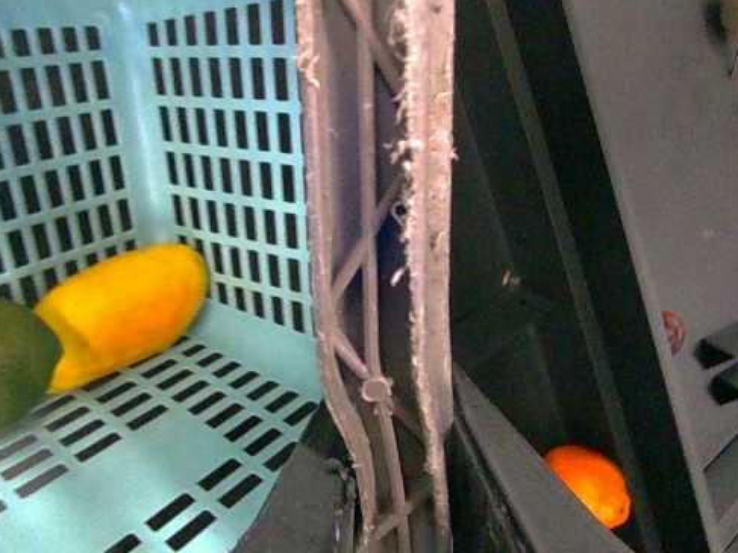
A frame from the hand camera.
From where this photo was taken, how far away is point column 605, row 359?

approx. 724 mm

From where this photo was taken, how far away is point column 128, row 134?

approx. 348 mm

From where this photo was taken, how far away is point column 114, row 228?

approx. 350 mm

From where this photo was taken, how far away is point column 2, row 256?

approx. 308 mm

